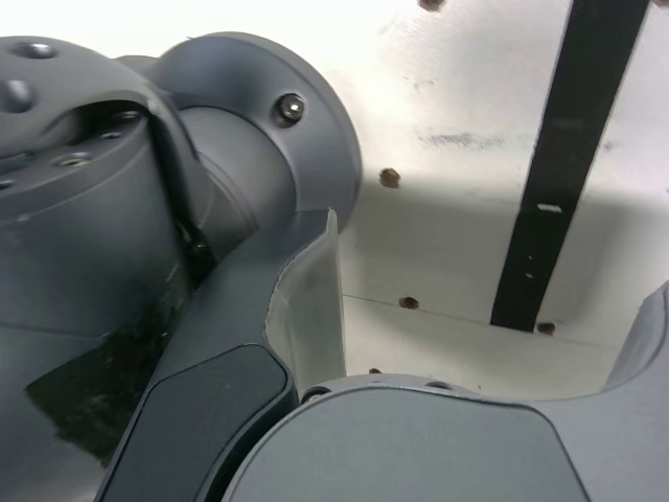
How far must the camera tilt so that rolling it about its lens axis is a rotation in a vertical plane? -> 49 deg.
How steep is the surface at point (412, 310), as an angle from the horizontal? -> 0 deg.
